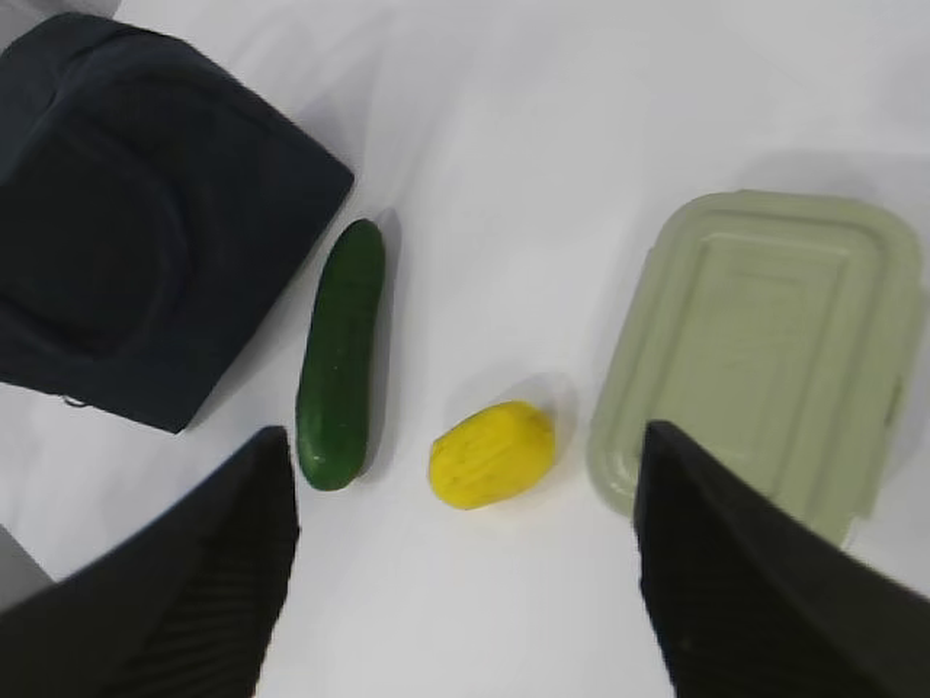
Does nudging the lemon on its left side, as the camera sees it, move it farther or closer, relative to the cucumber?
farther
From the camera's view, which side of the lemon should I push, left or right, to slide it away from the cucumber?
left
